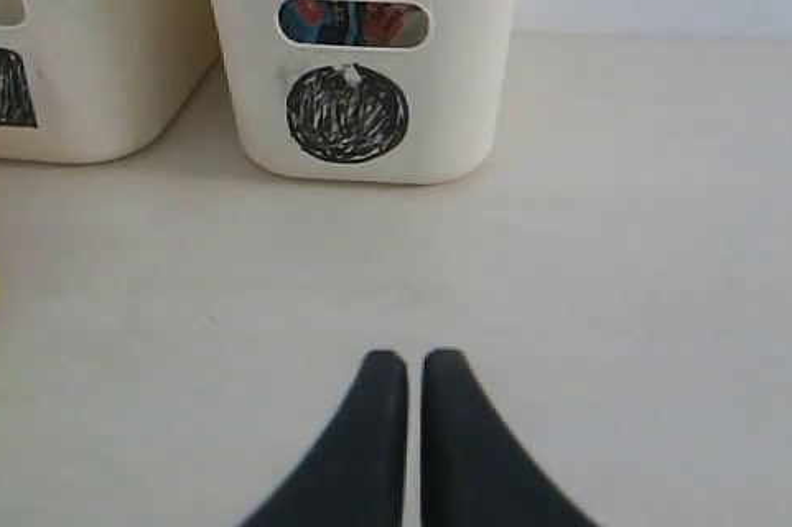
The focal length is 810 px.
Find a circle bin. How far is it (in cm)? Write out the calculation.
Location: (427, 99)
Edges: (214, 5), (510, 17)
Size in the image = √((510 − 214)² + (17 − 5)²) = 296 px
True size ≈ 15.5 cm
Depth = focal length × true size / size in the image = 810 × 15.5 / 296 = 42.4 cm
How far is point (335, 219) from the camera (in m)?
0.452
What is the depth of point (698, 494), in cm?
31.3
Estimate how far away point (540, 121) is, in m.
0.548
